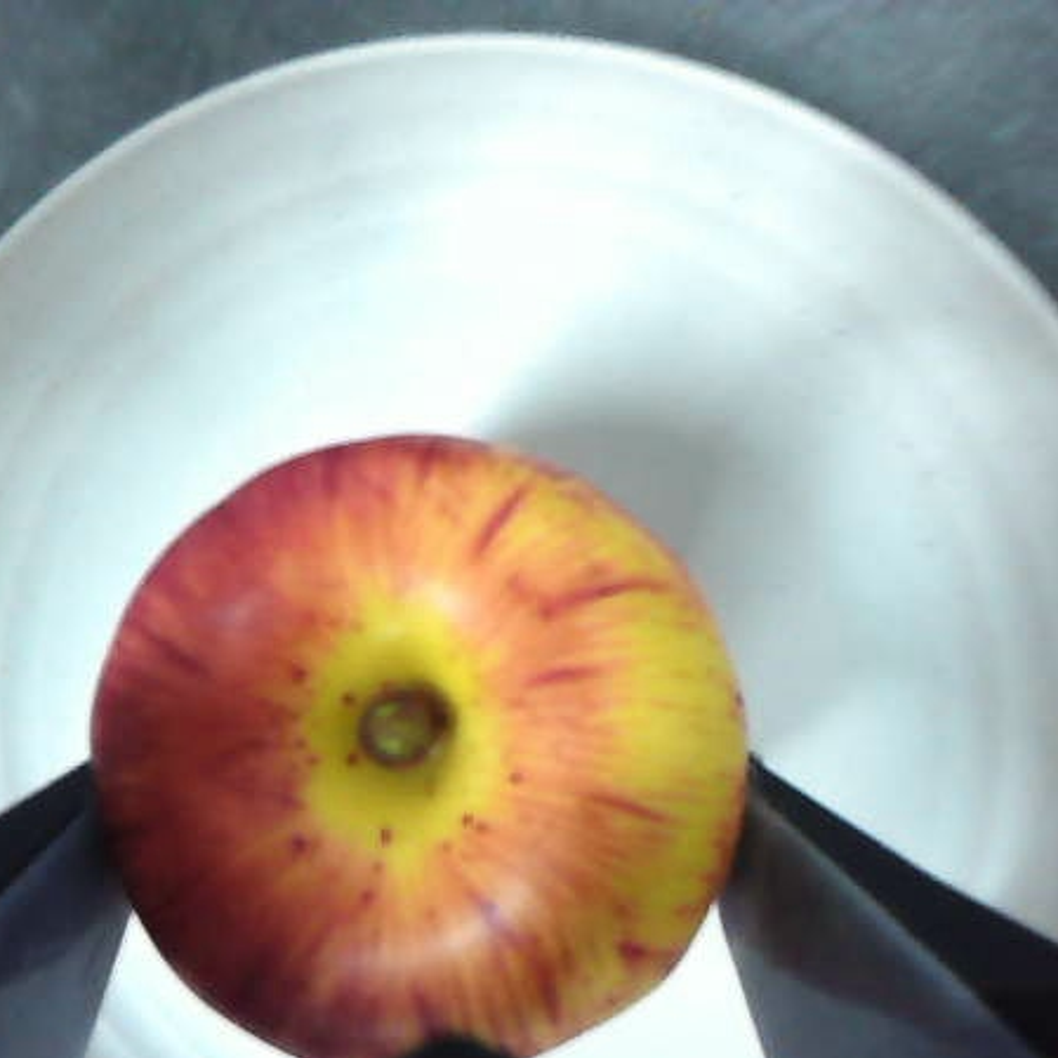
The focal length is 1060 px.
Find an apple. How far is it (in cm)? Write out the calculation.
Position in the image: (420, 759)
Edges: (100, 796), (740, 708)
Size in pixels = sqrt((740 - 100)^2 + (796 - 708)^2) = 646 px
Actual size ≈ 6.4 cm
Distance from the camera = focal length * actual size / size in pixels = 1060 * 6.4 / 646 = 10.5 cm
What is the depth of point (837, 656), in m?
0.160
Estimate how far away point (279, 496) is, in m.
0.106
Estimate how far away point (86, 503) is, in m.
0.187
